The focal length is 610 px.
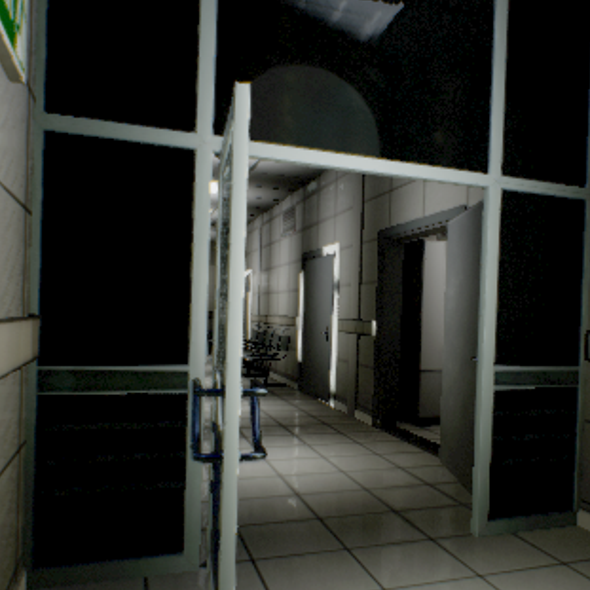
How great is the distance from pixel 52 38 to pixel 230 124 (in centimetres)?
112

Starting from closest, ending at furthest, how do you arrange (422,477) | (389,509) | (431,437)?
1. (389,509)
2. (422,477)
3. (431,437)

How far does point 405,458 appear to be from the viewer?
517cm

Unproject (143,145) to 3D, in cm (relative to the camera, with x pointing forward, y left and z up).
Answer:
(292, 66, 67)

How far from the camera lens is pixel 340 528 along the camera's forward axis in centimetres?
345

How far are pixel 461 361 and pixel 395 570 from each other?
6.21 feet

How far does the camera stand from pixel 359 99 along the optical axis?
319 cm

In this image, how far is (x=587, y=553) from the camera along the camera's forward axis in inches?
119

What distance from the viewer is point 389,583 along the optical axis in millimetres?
2714

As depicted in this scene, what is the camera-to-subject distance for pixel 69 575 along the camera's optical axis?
2.77 metres

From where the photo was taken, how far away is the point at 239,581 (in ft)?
9.09

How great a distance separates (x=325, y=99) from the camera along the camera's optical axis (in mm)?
3143

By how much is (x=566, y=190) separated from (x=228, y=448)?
2603 millimetres

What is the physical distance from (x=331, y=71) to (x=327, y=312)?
547 cm

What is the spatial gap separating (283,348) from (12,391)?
8.15 meters

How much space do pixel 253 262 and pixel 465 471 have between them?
33.6ft

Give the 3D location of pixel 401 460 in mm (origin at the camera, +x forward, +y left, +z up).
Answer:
(5104, -945, -1436)

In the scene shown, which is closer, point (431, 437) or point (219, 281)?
point (219, 281)

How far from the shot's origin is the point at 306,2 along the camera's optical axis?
3130 mm

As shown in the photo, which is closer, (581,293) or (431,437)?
(581,293)

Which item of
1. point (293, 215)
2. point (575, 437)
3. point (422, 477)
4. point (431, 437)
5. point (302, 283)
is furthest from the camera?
point (293, 215)

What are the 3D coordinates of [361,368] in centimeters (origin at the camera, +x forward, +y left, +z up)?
(716, -84, -90)

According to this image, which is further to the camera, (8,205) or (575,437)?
(575,437)
